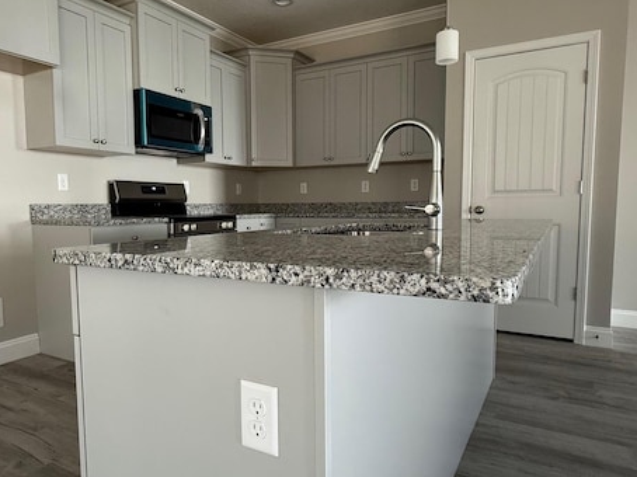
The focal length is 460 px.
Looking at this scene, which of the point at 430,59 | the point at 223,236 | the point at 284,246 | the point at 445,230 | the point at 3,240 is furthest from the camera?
the point at 430,59

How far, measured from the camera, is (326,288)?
679mm

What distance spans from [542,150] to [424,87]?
3.86ft

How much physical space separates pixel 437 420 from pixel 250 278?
0.94 meters

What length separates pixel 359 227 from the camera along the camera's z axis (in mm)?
1997

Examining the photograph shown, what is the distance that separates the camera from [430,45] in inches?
155

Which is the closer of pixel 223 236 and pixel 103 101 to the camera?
pixel 223 236

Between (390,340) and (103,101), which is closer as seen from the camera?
(390,340)

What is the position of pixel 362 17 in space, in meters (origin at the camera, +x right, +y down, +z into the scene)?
(0.39, -2.00, 4.26)

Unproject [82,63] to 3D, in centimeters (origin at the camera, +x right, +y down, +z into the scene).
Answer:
(-148, -109, 282)

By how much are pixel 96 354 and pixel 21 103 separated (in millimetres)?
2523

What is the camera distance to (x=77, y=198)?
10.2 feet

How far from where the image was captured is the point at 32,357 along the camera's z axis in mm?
2832

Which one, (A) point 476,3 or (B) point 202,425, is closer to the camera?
(B) point 202,425

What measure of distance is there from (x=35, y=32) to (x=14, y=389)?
76.1 inches

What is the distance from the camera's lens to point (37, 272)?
9.38ft

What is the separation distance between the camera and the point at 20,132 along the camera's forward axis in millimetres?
2770

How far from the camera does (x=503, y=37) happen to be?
3289 mm

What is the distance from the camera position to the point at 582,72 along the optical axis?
3.10 meters

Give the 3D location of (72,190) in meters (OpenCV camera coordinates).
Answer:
(-1.69, -0.33, 3.09)

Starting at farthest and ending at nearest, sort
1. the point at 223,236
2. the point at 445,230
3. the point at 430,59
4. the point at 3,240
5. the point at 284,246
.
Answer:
the point at 430,59 → the point at 3,240 → the point at 445,230 → the point at 223,236 → the point at 284,246

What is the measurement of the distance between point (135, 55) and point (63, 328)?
6.23 feet

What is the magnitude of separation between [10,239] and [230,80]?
2378 millimetres
